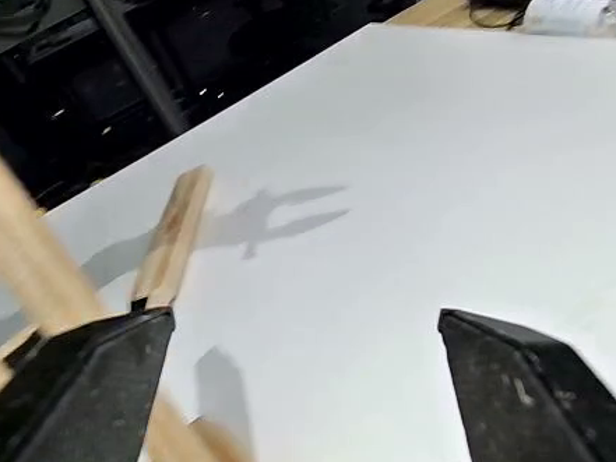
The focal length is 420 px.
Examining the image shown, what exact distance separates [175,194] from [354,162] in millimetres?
212

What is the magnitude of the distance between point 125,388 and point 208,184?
45.9 cm

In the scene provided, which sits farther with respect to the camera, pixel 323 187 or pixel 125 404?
pixel 323 187

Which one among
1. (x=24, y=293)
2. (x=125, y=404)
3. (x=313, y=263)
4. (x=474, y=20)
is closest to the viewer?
(x=125, y=404)

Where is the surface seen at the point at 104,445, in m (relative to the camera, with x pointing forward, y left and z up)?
(0.066, 0.034, -0.036)

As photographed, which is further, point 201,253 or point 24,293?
point 201,253

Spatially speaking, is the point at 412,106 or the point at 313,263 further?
the point at 412,106

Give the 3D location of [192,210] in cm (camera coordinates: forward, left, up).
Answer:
(46.2, 12.5, 2.2)

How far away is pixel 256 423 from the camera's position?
24.2cm

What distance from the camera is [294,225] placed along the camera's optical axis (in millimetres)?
390

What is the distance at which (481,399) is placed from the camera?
0.252 feet

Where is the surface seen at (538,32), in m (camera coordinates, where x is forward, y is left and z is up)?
(0.504, -0.253, 0.214)

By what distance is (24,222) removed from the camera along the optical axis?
125mm

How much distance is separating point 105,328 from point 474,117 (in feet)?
1.36

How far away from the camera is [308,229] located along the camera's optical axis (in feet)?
1.23

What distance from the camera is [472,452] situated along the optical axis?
80mm

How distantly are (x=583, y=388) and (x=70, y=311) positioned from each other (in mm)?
134

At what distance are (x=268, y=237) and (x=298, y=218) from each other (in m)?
0.03

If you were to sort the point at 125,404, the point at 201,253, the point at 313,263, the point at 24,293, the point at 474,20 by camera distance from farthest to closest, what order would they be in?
the point at 474,20, the point at 201,253, the point at 313,263, the point at 24,293, the point at 125,404

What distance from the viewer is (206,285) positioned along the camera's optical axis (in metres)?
0.37

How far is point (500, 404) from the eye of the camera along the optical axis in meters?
0.07

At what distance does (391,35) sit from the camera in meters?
0.68

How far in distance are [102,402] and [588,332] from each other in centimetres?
23.6
